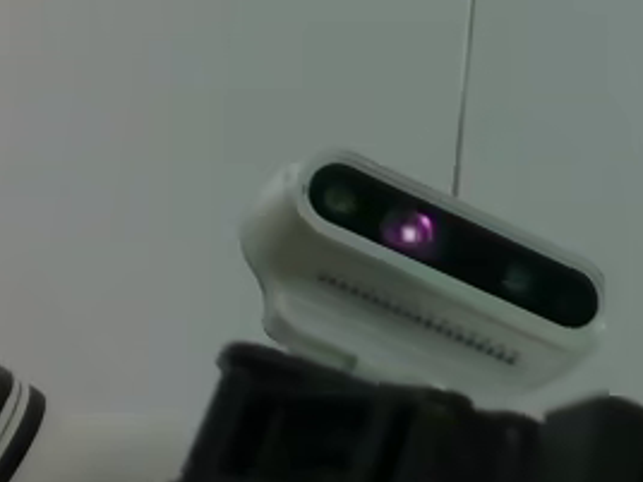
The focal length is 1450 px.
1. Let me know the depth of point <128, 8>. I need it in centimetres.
66.0 cm
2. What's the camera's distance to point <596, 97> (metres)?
0.641 m
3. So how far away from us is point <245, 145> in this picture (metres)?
0.657 m
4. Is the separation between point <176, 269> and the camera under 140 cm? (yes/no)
Yes
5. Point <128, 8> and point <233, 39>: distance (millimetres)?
49 mm
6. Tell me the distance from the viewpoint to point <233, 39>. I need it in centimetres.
65.6 cm
